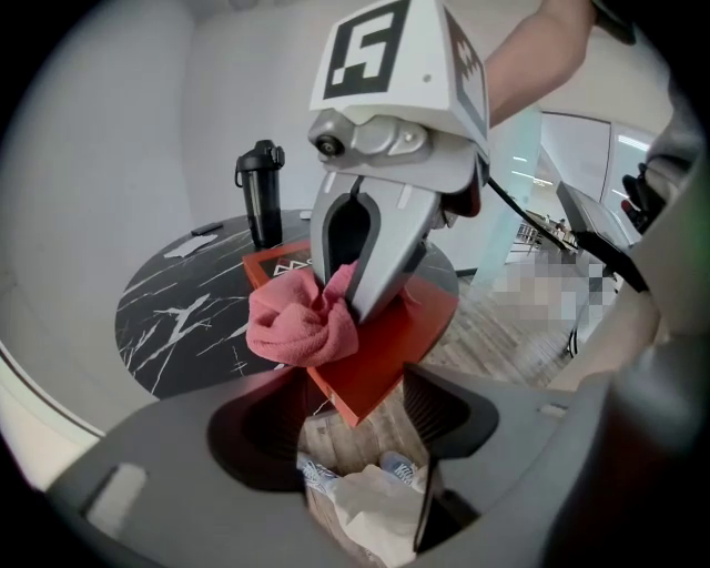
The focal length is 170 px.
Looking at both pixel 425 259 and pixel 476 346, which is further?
pixel 476 346

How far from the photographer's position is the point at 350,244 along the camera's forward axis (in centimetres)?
14.0

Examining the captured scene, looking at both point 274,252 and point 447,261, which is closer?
point 274,252

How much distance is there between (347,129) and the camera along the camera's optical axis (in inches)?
3.42

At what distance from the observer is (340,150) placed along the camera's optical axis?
0.331ft

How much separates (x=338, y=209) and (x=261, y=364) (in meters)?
0.148

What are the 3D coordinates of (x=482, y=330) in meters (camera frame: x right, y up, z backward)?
(0.961, -0.355, -1.079)

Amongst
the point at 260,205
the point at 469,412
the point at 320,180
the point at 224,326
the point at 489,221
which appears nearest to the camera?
the point at 469,412

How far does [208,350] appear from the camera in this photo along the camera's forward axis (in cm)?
12.9

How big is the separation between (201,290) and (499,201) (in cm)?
206.6

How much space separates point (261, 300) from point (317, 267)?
5.1 cm

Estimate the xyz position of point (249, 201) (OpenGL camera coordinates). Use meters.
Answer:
(-0.216, 0.167, -0.285)

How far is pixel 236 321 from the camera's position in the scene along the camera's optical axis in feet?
0.544

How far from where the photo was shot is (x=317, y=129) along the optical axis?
89 mm

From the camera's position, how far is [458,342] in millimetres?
990

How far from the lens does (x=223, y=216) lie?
0.796 m

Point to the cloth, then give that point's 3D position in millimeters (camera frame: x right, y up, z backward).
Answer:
(295, 324), at (-36, -24, -95)
